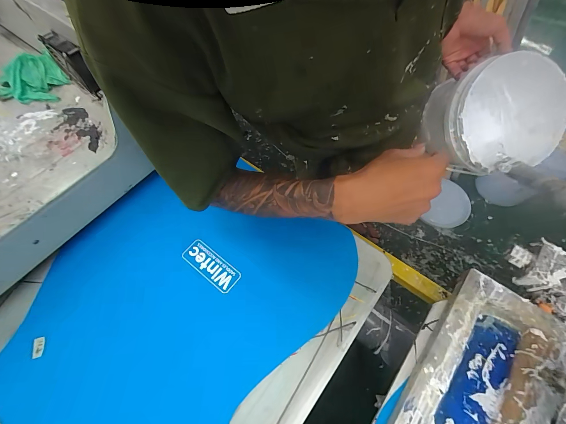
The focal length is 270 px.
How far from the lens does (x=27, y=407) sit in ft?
1.48

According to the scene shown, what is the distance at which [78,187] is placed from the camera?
513 millimetres

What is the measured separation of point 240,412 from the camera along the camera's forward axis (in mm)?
436

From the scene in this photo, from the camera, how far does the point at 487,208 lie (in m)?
1.54

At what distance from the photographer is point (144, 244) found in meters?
0.72

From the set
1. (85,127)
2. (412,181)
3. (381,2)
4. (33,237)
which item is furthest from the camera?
(85,127)

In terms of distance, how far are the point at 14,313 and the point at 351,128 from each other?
2.462ft

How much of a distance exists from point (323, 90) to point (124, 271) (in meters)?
0.61

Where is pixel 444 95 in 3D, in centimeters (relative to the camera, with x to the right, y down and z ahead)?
(34.3, -24.8, 58.3)

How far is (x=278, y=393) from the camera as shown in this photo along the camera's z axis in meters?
0.45

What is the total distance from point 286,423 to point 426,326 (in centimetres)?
28.7

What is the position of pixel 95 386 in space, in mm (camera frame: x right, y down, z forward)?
(-375, 350, 549)

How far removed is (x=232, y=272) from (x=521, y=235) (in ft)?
5.39

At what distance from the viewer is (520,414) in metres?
0.39

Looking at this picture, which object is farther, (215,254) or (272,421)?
(215,254)

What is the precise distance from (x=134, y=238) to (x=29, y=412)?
36.4 centimetres

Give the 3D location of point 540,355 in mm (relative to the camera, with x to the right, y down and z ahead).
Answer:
(393, 219, 420)

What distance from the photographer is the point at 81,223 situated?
575mm

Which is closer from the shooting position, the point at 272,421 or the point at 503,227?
the point at 272,421

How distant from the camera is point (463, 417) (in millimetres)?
426

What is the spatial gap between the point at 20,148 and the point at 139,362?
0.52 m

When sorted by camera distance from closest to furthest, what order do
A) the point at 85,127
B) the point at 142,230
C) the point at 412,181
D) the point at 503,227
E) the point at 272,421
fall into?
1. the point at 412,181
2. the point at 272,421
3. the point at 85,127
4. the point at 142,230
5. the point at 503,227

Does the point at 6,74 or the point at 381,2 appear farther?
the point at 6,74
